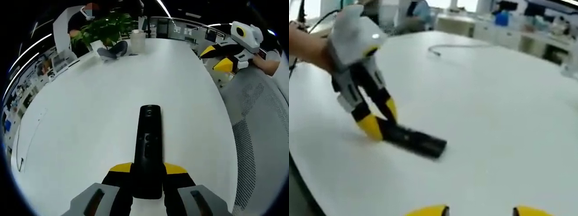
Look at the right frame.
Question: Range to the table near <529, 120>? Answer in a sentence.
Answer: The table near <529, 120> is at a depth of 36.7 cm.

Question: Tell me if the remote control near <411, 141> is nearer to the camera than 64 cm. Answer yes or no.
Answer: yes

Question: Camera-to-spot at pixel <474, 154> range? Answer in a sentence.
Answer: From where the picture was taken, the spot at pixel <474, 154> is about 28.0 cm away.

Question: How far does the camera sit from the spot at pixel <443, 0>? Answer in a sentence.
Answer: As far as I can tell, the spot at pixel <443, 0> is 517.9 cm from the camera.

